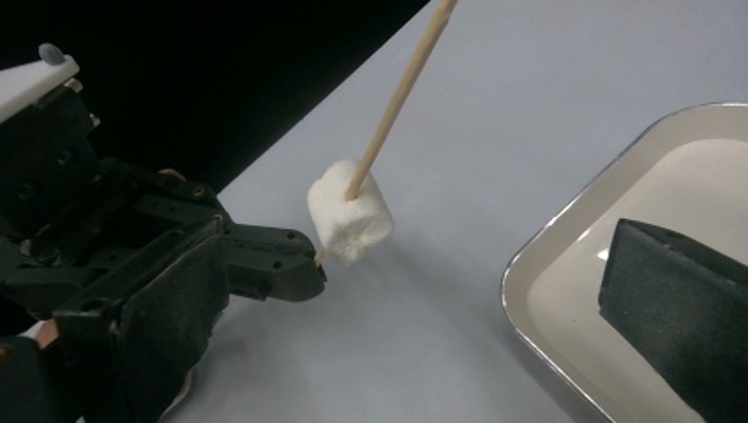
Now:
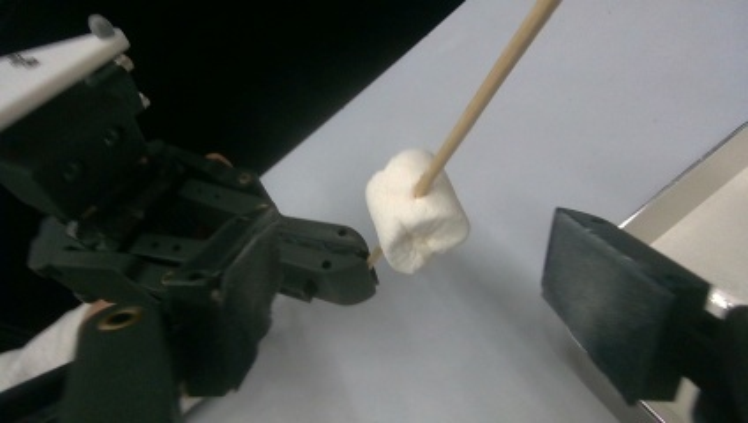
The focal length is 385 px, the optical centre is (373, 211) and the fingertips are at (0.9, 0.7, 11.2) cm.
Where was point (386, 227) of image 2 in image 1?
[324, 227]
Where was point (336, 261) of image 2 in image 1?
[286, 262]
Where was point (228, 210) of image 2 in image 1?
[183, 221]
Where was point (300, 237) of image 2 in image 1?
[253, 242]
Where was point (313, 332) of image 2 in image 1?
[273, 329]
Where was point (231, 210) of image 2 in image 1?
[186, 221]
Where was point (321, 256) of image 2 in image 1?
[273, 258]
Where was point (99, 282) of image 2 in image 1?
[56, 297]
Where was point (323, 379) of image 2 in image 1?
[284, 377]
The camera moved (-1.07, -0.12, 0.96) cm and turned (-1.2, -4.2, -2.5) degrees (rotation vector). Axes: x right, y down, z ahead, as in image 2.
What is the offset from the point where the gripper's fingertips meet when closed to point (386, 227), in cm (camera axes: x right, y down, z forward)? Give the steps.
In image 1: (324, 227)
Lens distortion: small
With the camera's turn undone = (324, 227) rotated by (1.2, 4.2, 2.5) degrees = (352, 217)
Disparity in x = 352 - 386 = -34 px
Pixels from centre = 352 - 373 = -21 px
Depth = (focal length * move right - pixels from centre * move ahead) / disparity = (385 * (-1.07) - (-21) * 0.96) / (-34) = (-411.95 - (-20.16)) / (-34) = -391.79 / (-34) = 11.5 cm
Right of the camera = (x - centre x) * depth / focal length = (386 - 373) * 11.5 / 385 = 0.4 cm
Down from the camera = (y - centre y) * depth / focal length = (227 - 211) * 11.5 / 385 = 0.5 cm
Offset = (right, down, depth) - fingertips = (0.4, 0.5, 11.5) - (0.9, 0.7, 11.2) = (-0.5, -0.2, 0.3) cm
If I closed now, would that point be between the fingertips? yes
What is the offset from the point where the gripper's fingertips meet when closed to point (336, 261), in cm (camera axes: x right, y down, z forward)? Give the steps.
In image 1: (286, 262)
Lens distortion: small
With the camera's turn undone = (286, 262) rotated by (1.2, 4.2, 2.5) degrees = (313, 250)
Disparity in x = 313 - 336 = -23 px
Pixels from centre = 313 - 373 = -60 px
Depth = (focal length * move right - pixels from centre * move ahead) / disparity = (385 * (-1.07) - (-60) * 0.96) / (-23) = (-411.95 - (-57.6)) / (-23) = -354.35 / (-23) = 15.4 cm
Right of the camera = (x - centre x) * depth / focal length = (336 - 373) * 15.4 / 385 = -1.5 cm
Down from the camera = (y - centre y) * depth / focal length = (261 - 211) * 15.4 / 385 = 2.0 cm
Offset = (right, down, depth) - fingertips = (-1.5, 2.0, 15.4) - (0.9, 0.7, 11.2) = (-2.4, 1.3, 4.2) cm
If I closed now, would that point be between the fingertips? no
